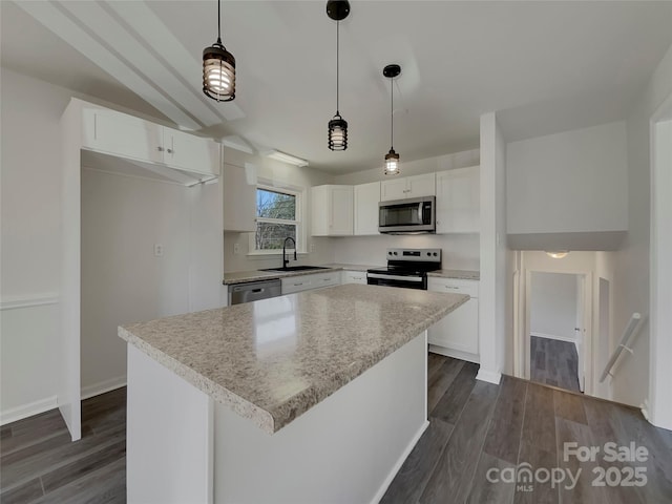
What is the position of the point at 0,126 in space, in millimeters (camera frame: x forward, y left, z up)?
(1968, 2302, 861)

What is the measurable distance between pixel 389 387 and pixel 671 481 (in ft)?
5.34

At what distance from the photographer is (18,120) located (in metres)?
2.03

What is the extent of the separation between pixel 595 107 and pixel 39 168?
14.8 feet

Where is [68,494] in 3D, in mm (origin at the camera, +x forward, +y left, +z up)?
(1460, 1360, -1232)

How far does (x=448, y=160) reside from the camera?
384 cm

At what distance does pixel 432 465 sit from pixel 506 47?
99.3 inches

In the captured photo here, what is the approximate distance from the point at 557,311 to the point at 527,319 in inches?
84.8

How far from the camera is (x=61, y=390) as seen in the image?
85.0 inches

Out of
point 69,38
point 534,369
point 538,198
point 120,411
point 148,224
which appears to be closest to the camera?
point 69,38

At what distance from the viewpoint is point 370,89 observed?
2.21 m

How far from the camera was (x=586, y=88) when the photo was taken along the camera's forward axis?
2199mm

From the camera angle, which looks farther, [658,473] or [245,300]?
[245,300]

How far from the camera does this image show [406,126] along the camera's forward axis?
9.52ft

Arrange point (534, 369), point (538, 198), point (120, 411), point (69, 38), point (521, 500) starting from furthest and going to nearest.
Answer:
point (534, 369) > point (538, 198) > point (120, 411) > point (69, 38) > point (521, 500)

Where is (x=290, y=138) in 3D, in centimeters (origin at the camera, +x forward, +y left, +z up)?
(321, 51, 127)

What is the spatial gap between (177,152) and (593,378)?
6.29 m

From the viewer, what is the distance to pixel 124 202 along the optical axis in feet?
8.27

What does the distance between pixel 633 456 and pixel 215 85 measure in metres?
2.96

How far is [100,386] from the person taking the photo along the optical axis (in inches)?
95.7

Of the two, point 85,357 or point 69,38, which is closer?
point 69,38

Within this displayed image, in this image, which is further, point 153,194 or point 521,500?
point 153,194

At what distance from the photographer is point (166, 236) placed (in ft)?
9.20
